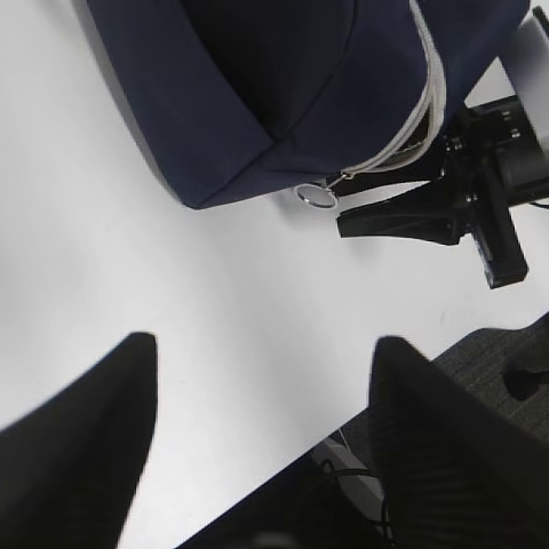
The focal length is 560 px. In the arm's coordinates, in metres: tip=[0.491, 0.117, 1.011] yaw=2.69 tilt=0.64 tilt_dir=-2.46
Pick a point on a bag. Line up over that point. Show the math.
Bag: pixel (272, 80)
Spot straight below the gripper: (144, 382)
Offset right in the image ~ 0.031 m
Offset up in the image ~ 0.129 m
Image right, in the arm's axes = (cos(yaw), sin(yaw)) = (cos(2.69), sin(2.69)) = (-0.900, 0.436)
Image up, in the arm's axes = (-sin(yaw), cos(yaw)) = (-0.436, -0.900)
Move = offset right * image right + offset up * image up = 0.031 * (-0.900, 0.436) + 0.129 * (-0.436, -0.900) = (-0.084, -0.103) m
New position = tip + move = (0.491, 0.117) + (-0.084, -0.103) = (0.407, 0.014) m
Length of the move = sqrt((-0.084)**2 + (-0.103)**2) = 0.133 m
Already lined up (within 0.02 m)? 0.133 >= 0.02, so no
